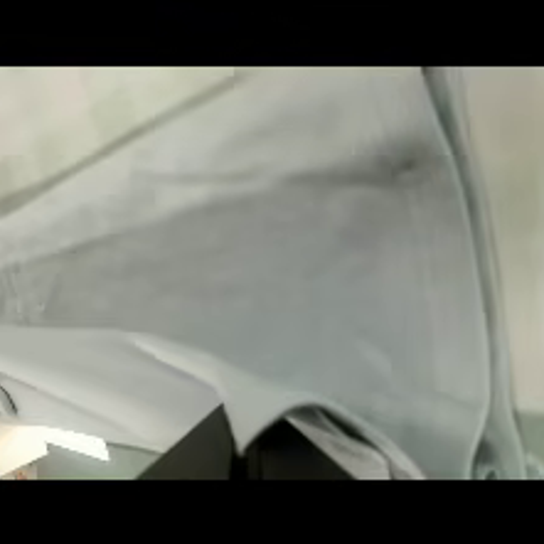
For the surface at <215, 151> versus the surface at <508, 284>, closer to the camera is the surface at <508, 284>.
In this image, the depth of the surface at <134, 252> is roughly 32.9 centimeters.
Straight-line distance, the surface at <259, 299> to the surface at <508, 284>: 11.5 centimeters.
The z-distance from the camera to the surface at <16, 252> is 42.6 centimeters.
